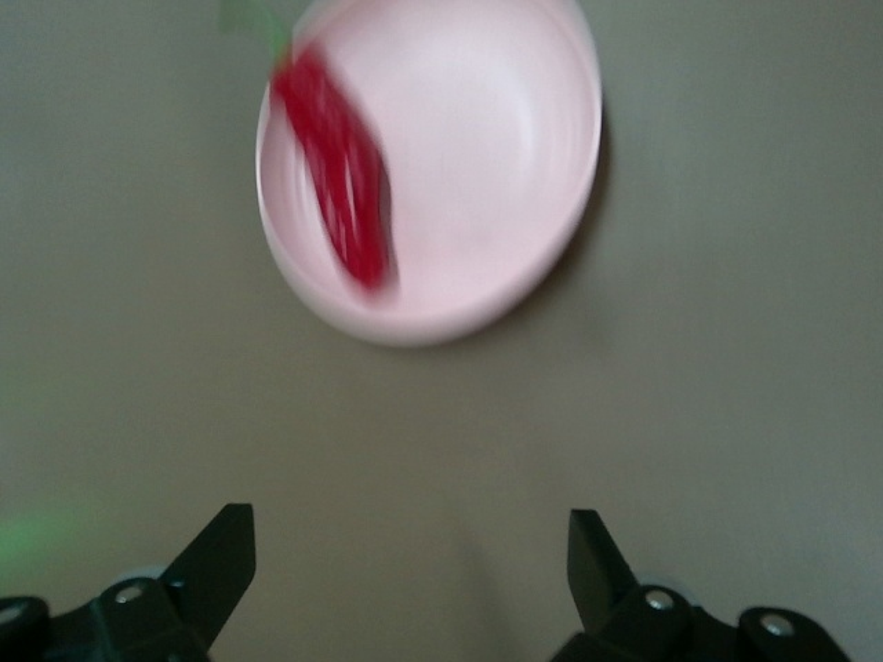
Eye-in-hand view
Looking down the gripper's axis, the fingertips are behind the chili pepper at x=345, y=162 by 0.15 meters.
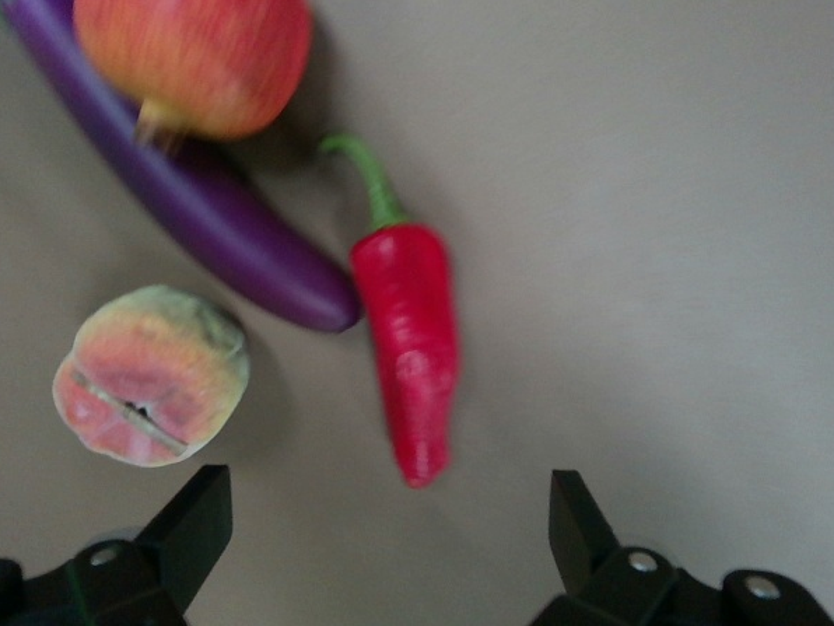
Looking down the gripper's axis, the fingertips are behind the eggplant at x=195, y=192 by 0.06 meters.
